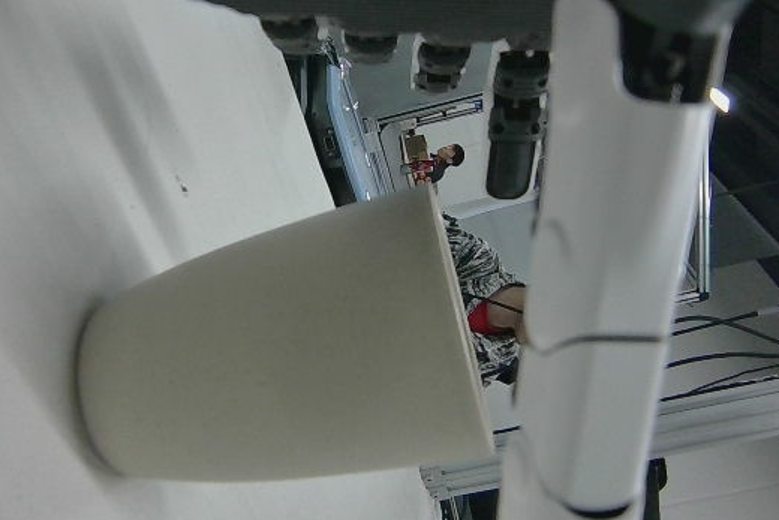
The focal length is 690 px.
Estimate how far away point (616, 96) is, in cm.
7.2
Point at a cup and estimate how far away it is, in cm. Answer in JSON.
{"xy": [283, 361], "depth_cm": 16.7}
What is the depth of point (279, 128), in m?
0.51
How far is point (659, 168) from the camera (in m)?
0.07
